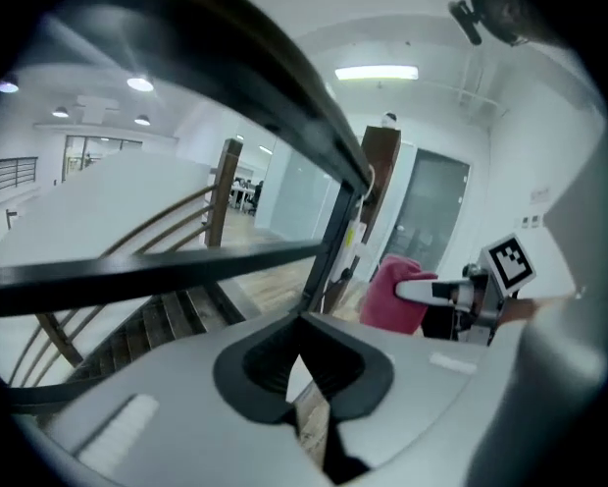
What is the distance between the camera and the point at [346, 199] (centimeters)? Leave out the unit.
37.4
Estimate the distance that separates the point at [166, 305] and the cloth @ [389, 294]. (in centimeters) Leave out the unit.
154.7
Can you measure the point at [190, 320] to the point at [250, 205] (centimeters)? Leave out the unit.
385.8
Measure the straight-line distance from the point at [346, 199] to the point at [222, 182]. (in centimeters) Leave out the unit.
127.6
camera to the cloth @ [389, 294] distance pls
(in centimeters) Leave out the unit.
21.0
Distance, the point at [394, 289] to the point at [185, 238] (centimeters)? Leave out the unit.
159.8
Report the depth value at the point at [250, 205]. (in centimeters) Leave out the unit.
427.1
